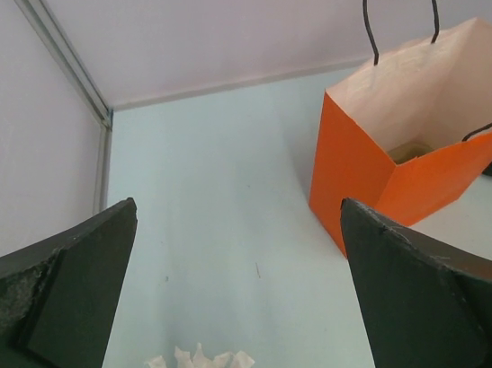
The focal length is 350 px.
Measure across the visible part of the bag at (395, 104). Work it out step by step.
Physical size: about 30.5 cm
Edges: (309, 199), (473, 19)
Size in the image = sqrt((473 - 309)^2 + (199 - 19)^2) = 244 px
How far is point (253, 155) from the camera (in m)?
0.639
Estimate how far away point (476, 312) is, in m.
0.064
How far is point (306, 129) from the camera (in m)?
0.659
